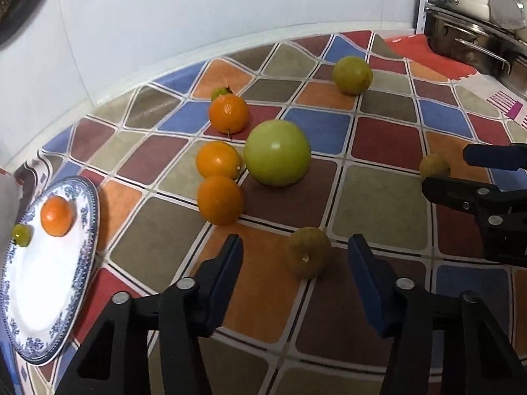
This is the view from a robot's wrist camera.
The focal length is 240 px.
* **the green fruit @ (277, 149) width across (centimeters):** 4.6
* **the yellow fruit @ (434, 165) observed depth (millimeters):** 154
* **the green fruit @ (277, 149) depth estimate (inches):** 6.0
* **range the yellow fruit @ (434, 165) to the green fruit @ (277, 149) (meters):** 0.117
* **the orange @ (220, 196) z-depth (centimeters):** 13.9
